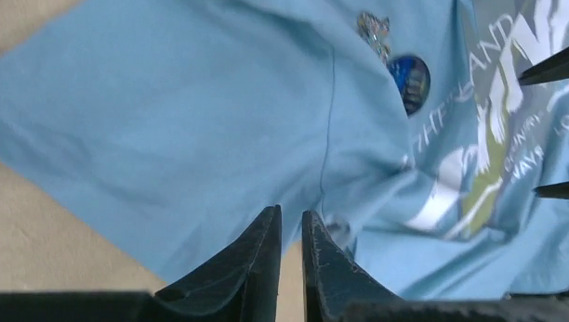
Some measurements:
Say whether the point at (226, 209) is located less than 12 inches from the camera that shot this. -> Yes.
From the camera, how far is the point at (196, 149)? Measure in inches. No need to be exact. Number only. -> 9
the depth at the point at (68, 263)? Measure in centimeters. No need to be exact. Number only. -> 21
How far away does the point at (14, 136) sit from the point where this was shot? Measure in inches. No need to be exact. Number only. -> 7
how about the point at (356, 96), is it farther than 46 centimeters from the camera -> No.
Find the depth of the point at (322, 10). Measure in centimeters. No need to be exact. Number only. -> 19
